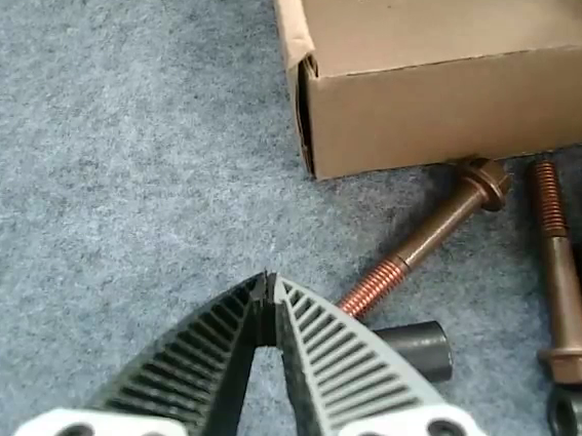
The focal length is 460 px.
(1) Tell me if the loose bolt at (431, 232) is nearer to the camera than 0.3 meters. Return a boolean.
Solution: True
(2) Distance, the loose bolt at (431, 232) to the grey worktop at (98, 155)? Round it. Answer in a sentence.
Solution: distance from the loose bolt at (431, 232) to the grey worktop at (98, 155) is roughly 0.13 meters
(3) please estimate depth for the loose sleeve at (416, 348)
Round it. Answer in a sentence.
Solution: The distance between the lens and the loose sleeve at (416, 348) is 0.13 meters.
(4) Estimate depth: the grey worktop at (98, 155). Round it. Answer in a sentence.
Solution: The camera is separated from the grey worktop at (98, 155) by 0.18 meters.
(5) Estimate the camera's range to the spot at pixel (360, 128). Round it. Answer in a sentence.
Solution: From where the picture was taken, the spot at pixel (360, 128) is about 0.13 meters away.
